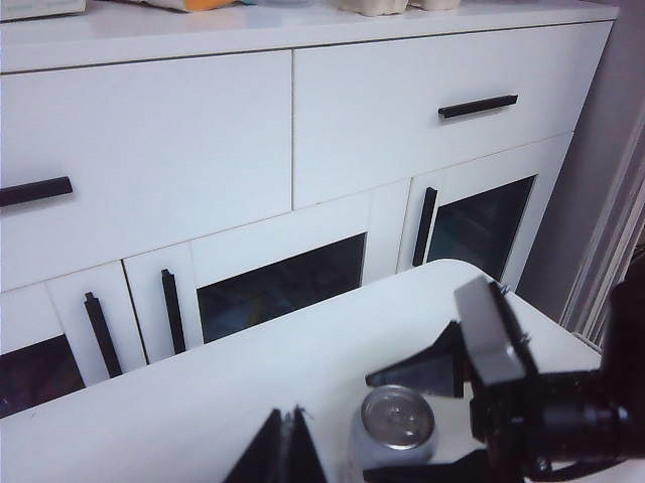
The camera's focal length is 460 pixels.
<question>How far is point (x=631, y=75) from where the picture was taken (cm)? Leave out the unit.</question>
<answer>75.8</answer>
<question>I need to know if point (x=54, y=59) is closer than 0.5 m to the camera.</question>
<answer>Yes</answer>
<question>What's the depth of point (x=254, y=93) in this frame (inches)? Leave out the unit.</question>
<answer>18.1</answer>
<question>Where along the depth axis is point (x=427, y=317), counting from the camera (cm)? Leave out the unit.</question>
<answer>59.1</answer>
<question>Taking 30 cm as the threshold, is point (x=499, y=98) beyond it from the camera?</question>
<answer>Yes</answer>
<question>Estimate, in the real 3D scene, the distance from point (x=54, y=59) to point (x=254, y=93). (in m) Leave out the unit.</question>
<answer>0.173</answer>
